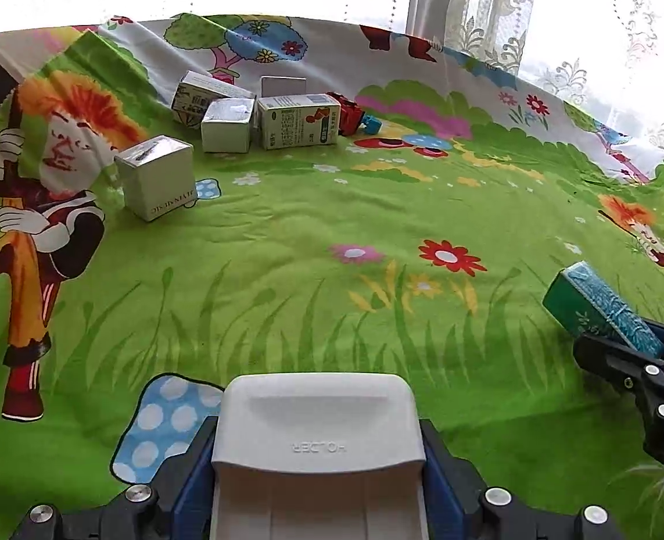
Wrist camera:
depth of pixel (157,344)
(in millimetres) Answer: 143 mm
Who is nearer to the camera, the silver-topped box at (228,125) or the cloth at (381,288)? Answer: the cloth
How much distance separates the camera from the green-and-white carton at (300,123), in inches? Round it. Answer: 12 in
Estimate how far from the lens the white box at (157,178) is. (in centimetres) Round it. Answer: 20 cm
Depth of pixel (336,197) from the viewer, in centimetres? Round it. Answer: 25 cm
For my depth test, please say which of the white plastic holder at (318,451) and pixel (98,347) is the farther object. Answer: pixel (98,347)
